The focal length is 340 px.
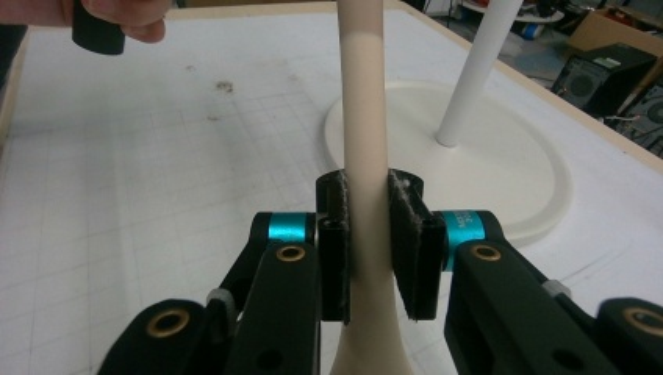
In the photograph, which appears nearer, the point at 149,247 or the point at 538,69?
the point at 149,247

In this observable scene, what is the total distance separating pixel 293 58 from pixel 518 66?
7.241 feet

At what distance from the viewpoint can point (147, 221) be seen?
8.44 inches

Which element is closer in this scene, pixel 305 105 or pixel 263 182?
pixel 263 182

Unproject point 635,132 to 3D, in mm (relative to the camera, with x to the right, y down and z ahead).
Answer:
(1222, -220, 1355)

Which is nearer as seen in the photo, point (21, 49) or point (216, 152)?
point (216, 152)

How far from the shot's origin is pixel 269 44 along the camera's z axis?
0.419 m

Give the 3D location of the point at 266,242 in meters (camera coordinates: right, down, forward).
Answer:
(-0.015, 0.013, 0.081)

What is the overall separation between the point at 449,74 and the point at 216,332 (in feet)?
1.390

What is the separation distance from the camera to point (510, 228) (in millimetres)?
227

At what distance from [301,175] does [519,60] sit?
244.7 centimetres

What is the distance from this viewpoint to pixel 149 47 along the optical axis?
1.255 feet

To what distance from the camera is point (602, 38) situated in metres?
1.995

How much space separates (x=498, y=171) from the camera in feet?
0.889

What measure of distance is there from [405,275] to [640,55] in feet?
6.324

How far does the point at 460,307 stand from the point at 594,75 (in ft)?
5.386

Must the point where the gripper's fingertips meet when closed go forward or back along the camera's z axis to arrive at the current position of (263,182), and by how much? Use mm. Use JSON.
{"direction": "forward", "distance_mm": 137}

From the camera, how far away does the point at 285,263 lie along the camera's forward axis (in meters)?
0.066

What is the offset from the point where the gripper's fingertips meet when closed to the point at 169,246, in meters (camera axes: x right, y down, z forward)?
(-0.106, 0.029, 0.091)

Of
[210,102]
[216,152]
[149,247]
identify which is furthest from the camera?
[210,102]

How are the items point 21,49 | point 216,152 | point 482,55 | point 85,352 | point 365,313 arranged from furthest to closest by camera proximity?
point 21,49 > point 216,152 > point 482,55 > point 85,352 > point 365,313

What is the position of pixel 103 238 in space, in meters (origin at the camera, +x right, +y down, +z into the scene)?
(-0.136, 0.031, 0.202)

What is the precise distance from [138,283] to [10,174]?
136mm

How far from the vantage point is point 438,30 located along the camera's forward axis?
56.1 cm

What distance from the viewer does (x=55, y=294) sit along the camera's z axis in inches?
6.92

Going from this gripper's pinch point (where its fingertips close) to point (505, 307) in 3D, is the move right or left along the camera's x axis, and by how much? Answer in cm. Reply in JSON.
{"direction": "right", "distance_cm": 1.9}

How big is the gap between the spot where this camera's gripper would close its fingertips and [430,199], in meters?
0.142
